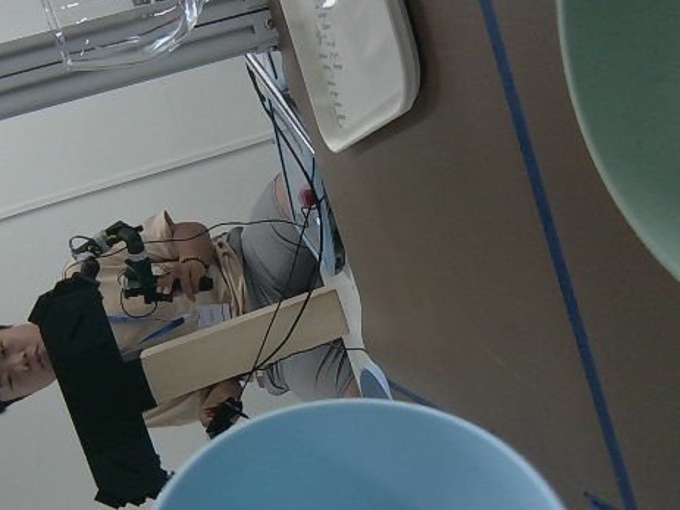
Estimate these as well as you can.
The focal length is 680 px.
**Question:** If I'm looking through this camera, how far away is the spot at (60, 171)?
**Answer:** It's about 244.7 cm away.

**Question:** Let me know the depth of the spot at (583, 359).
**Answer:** 33.8 cm from the camera.

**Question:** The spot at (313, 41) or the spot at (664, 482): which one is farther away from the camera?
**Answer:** The spot at (313, 41) is further away.

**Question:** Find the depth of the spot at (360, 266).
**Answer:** Approximately 67.6 cm.

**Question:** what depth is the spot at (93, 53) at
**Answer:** It's about 47.0 cm away.

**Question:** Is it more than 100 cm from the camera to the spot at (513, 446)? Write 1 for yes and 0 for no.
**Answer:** 0

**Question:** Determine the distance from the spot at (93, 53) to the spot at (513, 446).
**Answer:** 39.1 cm

